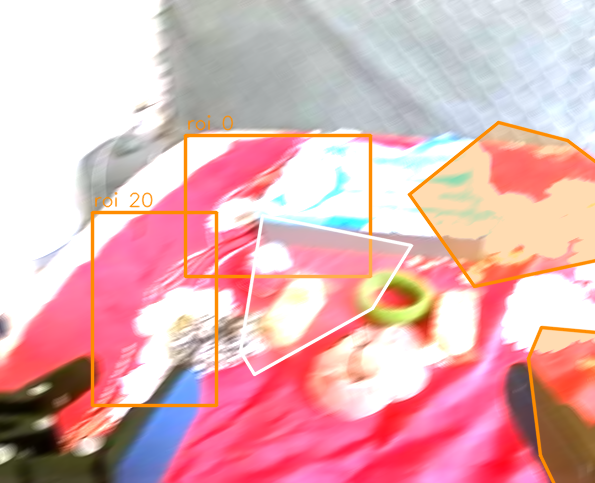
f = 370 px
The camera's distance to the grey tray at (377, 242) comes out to 44.2 cm.
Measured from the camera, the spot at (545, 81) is 59.2 cm away.
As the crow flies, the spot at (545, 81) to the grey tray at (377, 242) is 57.0 cm.
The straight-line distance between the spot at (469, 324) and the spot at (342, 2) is 76.3 cm.
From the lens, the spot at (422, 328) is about 33.4 cm away.
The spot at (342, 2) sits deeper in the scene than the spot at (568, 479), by 66.1 cm.
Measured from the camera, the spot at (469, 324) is 29.8 cm away.
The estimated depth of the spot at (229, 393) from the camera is 32.0 cm.
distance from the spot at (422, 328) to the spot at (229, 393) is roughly 19.7 cm
